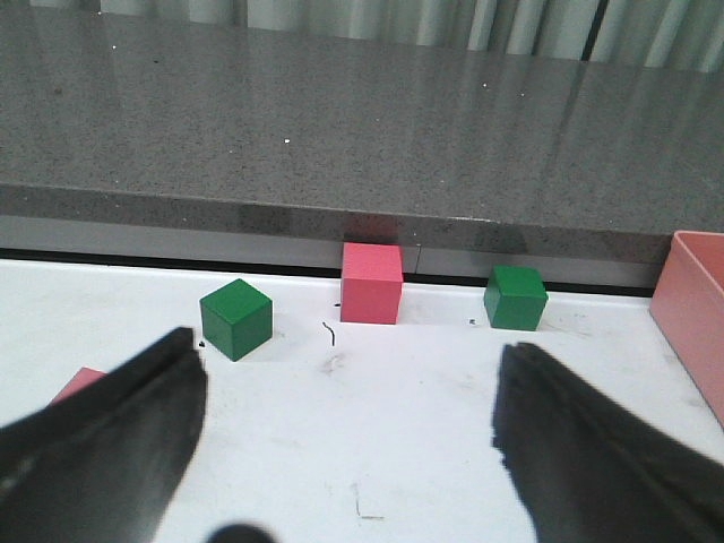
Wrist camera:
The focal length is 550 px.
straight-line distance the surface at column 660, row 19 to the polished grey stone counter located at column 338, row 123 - 0.748 meters
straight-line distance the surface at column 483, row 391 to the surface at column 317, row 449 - 0.166 meters
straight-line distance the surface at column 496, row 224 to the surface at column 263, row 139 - 0.304 meters
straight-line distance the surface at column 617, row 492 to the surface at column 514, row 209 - 0.554 meters
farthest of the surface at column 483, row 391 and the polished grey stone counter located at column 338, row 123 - the polished grey stone counter located at column 338, row 123
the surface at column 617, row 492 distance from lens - 0.078 meters
